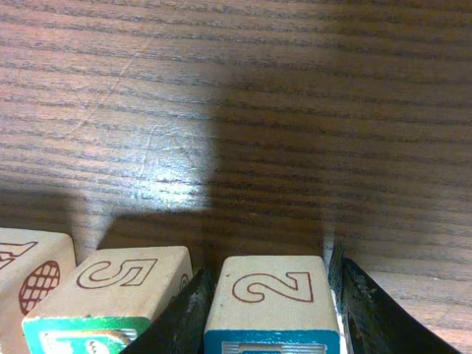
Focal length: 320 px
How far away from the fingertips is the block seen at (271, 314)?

23 millimetres

